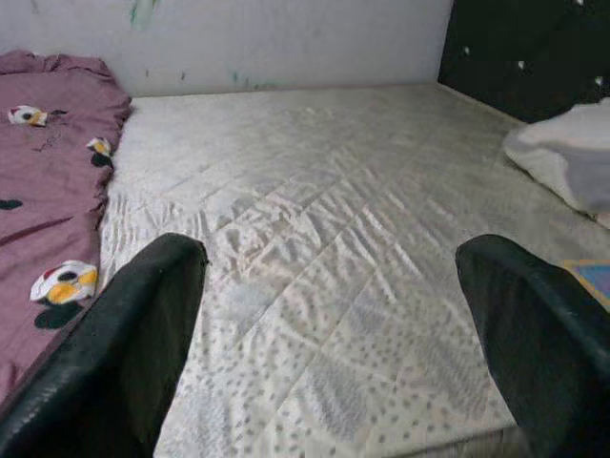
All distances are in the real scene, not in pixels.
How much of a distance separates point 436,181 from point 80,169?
77.2 cm

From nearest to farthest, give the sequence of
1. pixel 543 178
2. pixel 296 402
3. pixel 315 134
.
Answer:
pixel 296 402, pixel 543 178, pixel 315 134

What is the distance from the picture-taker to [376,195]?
81.4 centimetres

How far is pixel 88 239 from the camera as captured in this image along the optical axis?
638mm

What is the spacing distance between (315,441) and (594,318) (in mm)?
392

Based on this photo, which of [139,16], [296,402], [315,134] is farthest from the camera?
[139,16]

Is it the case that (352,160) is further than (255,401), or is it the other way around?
(352,160)

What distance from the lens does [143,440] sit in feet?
0.22

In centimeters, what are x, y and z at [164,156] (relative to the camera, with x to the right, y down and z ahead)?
(-34.4, -16.3, 94.5)

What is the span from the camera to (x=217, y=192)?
81.0 centimetres

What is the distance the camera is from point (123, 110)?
112.4 centimetres

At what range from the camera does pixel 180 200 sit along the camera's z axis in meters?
0.78

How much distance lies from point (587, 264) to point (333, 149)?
23.48 inches

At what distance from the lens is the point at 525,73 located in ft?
3.91

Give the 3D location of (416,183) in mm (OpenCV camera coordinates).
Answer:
(245, -90, 862)

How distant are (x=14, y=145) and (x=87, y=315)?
3.541ft

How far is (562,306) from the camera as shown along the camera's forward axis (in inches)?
2.64

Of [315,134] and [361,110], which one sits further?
[361,110]

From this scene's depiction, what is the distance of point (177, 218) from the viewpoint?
2.381 ft

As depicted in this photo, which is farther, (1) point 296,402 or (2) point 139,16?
(2) point 139,16

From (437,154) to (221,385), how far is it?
0.80 metres

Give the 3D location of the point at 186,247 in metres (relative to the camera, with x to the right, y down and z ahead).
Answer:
(-0.028, 0.005, 0.091)

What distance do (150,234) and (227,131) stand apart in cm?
50.0
